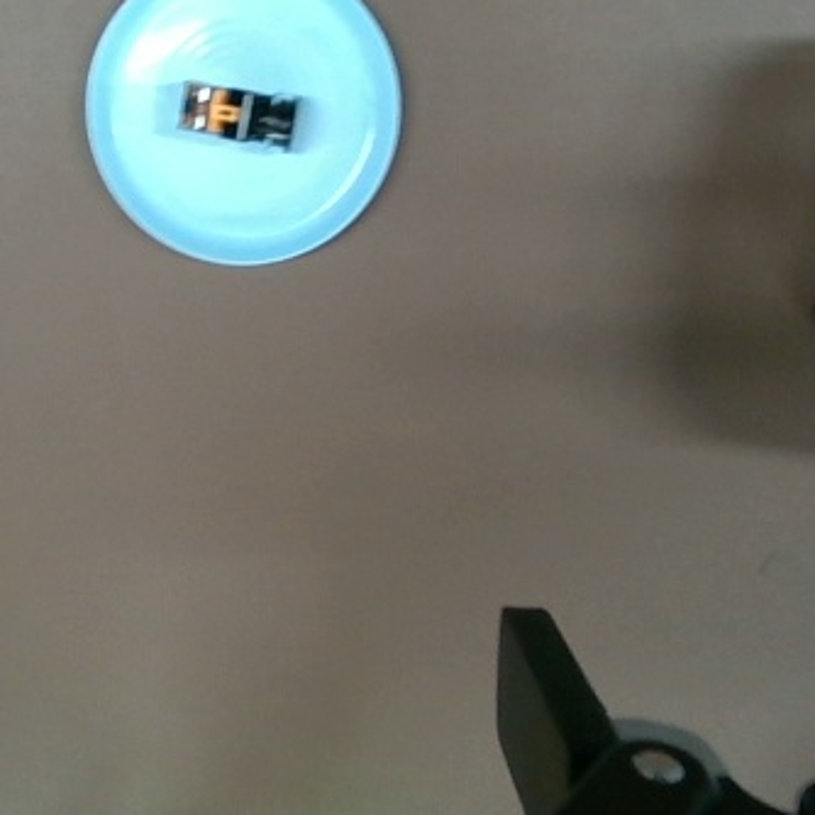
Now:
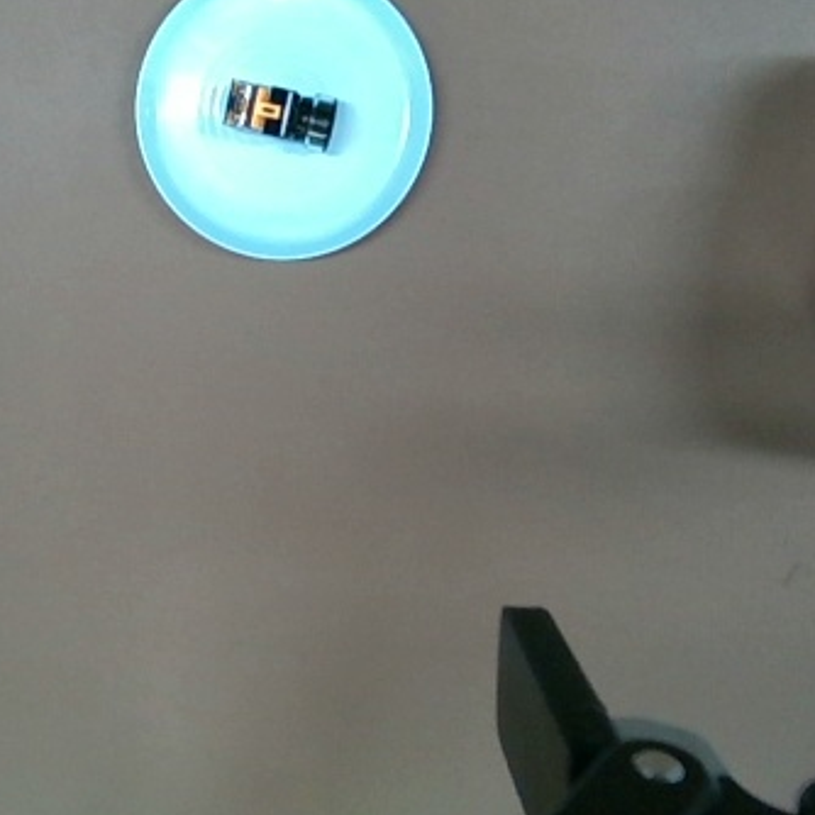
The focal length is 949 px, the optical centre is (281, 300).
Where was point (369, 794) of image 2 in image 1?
[352, 777]
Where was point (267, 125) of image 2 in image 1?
[224, 128]
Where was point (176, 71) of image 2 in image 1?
[129, 72]
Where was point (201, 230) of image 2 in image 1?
[162, 237]
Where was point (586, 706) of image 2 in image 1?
on the gripper
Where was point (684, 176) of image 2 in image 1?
[663, 167]
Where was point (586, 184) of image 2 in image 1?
[562, 177]
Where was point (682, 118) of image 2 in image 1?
[661, 106]
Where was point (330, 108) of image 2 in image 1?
[291, 107]
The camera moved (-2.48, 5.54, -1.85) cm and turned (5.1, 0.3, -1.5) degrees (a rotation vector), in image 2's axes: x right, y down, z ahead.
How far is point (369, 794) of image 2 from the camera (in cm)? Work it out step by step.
Same point in image 1: (352, 777)
Lens distortion: small
Without the rotation = (352, 777) rotated by (-5.1, -0.3, 1.5) degrees = (336, 890)
Shift in y = 890 − 794 = 96 px
Pixels from centre = 890 − 300 = 590 px
Depth = (focal length × move down − pixels from centre × move ahead) ÷ shift = (949 × 5.54 − 590 × (-1.85)) ÷ 96 = (5257.46 − (-1091.5)) ÷ 96 = 6348.96 ÷ 96 = 66.1 cm
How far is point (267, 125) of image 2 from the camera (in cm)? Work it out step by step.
Same point in image 1: (224, 128)
Lens distortion: small
Without the rotation = (224, 128) rotated by (-5.1, -0.3, 1.5) degrees = (223, 213)
Shift in y = 213 − 125 = 88 px
Pixels from centre = 213 − 300 = -87 px
Depth = (focal length × move down − pixels from centre × move ahead) ÷ shift = (949 × 5.54 − (-87) × (-1.85)) ÷ 88 = (5257.46 − 160.95) ÷ 88 = 5096.51 ÷ 88 = 57.9 cm
